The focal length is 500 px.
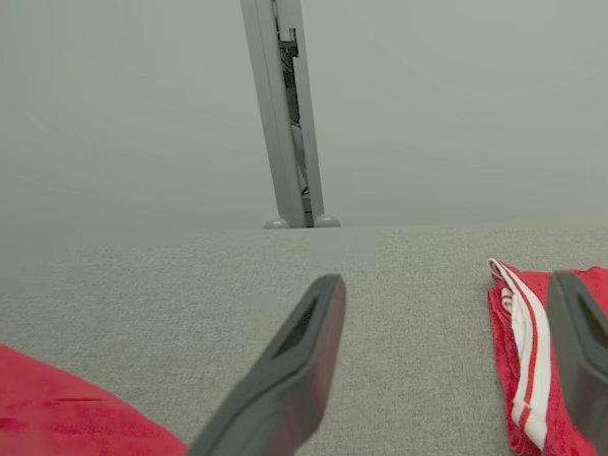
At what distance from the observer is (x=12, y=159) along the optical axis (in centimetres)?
81.3

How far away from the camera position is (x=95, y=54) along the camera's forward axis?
28.45 inches

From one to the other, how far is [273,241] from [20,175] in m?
0.527

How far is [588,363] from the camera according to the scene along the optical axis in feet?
0.230

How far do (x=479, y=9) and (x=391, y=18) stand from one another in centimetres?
11.3

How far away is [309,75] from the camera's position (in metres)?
0.697

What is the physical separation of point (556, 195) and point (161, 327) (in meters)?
0.592

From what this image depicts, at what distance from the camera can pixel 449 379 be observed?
0.863 ft

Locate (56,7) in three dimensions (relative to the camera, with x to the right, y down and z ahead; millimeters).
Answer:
(-291, -267, 704)

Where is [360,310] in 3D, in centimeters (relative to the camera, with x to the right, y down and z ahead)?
(3.7, 5.4, 33.2)

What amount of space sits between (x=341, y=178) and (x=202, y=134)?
0.643 ft

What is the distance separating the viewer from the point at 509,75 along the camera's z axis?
2.086ft

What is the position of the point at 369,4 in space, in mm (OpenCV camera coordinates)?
(82, -281, 638)

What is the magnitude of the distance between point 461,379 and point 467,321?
54 millimetres

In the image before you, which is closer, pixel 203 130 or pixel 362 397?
pixel 362 397

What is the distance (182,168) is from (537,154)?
50.9 cm

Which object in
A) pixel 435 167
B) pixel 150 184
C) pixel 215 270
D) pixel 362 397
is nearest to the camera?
pixel 362 397

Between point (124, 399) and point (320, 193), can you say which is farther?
point (320, 193)

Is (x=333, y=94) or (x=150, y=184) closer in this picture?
(x=333, y=94)

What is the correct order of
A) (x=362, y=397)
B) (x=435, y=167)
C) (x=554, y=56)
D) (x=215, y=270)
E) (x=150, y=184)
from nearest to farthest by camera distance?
(x=362, y=397)
(x=215, y=270)
(x=554, y=56)
(x=435, y=167)
(x=150, y=184)

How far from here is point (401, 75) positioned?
669 millimetres

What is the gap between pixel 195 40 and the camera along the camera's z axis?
69.2cm

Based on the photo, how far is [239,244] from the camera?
0.451m
